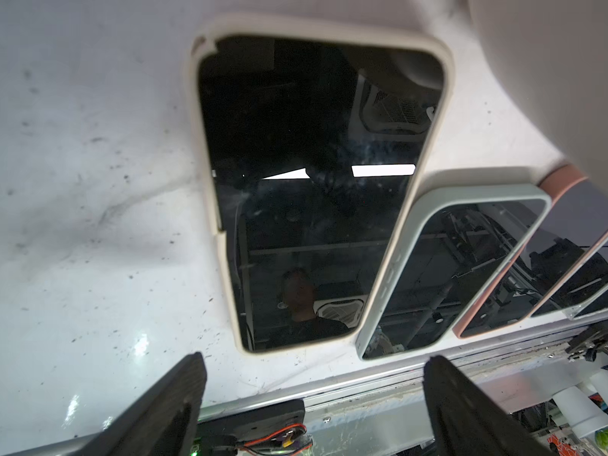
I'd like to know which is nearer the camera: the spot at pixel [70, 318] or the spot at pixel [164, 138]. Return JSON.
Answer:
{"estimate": "spot at pixel [164, 138]"}
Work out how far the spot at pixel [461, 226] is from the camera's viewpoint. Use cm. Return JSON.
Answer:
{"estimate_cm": 12.6}
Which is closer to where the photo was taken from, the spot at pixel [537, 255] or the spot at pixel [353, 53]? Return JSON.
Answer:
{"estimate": "spot at pixel [353, 53]"}
